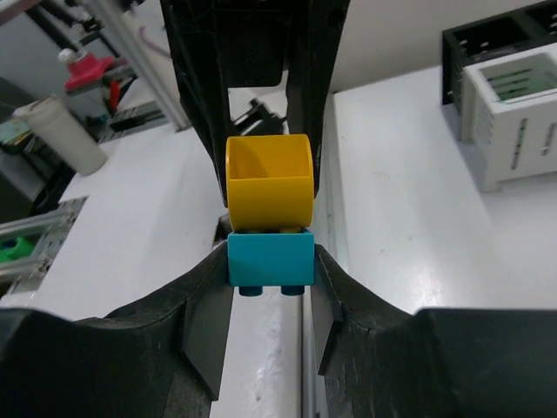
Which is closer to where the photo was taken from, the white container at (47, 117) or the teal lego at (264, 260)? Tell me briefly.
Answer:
The teal lego.
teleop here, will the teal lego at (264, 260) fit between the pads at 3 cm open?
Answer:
yes
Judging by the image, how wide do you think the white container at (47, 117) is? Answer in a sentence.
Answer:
It's about 8.2 cm across.
